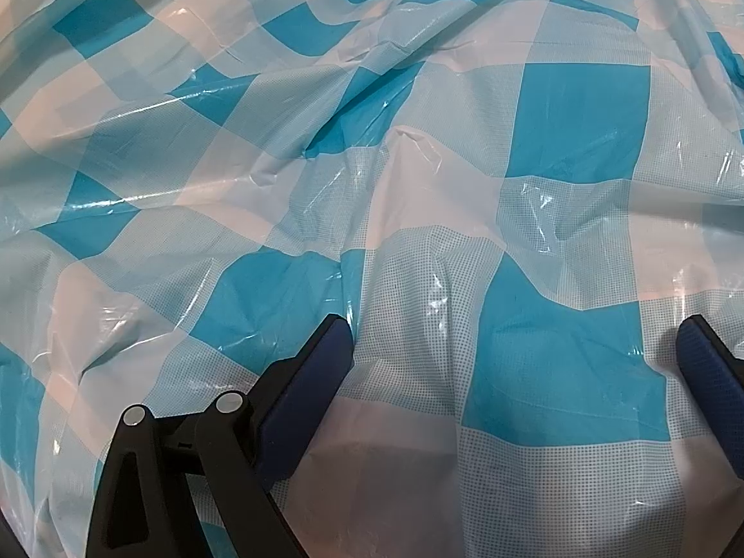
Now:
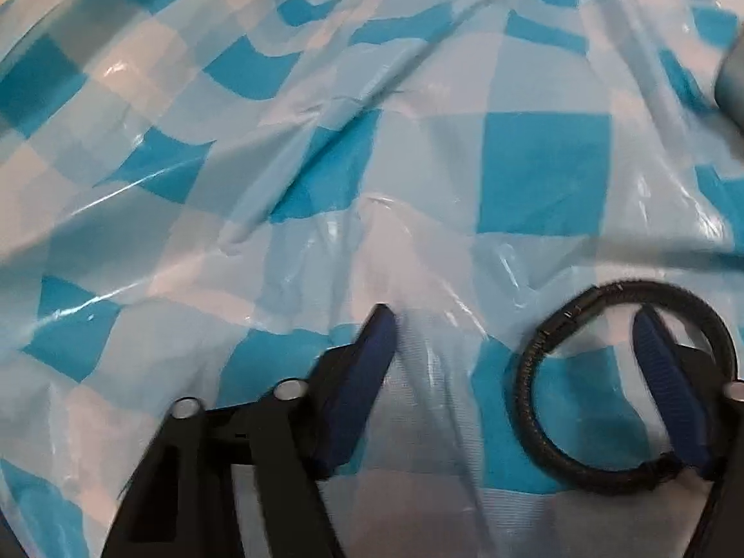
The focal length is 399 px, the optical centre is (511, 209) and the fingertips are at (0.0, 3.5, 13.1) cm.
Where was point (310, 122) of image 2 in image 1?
[354, 66]
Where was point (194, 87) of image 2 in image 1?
[250, 38]
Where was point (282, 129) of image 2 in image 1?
[326, 70]
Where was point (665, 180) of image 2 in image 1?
[706, 132]
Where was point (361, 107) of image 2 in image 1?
[405, 56]
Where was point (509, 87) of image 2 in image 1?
[551, 43]
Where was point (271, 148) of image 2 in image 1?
[314, 87]
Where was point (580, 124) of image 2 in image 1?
[620, 74]
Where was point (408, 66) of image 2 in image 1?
[455, 24]
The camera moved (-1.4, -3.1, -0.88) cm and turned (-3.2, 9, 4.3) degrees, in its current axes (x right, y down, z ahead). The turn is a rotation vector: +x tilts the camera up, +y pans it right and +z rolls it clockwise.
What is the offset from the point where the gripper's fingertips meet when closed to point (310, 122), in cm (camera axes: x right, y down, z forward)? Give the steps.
In image 1: (354, 66)
Lens distortion: too large to triangulate
Depth: about 16.0 cm
Right of the camera: about -9.0 cm
Down from the camera: about -3.9 cm
Offset = (right, down, depth) - fingertips = (-9.0, -3.9, 16.0) - (0.0, 3.5, 13.1) = (-9.0, -7.4, 2.9) cm
Would the fingertips close on that exact spot? no
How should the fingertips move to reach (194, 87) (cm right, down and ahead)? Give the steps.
In image 1: (250, 38)
Lens distortion: too large to triangulate
Depth: about 16.0 cm
Right of the camera: about -17.6 cm
Down from the camera: about -6.8 cm
Offset = (right, down, depth) - fingertips = (-17.6, -6.8, 16.0) - (0.0, 3.5, 13.1) = (-17.6, -10.3, 2.9) cm
Would the fingertips close on that exact spot? no
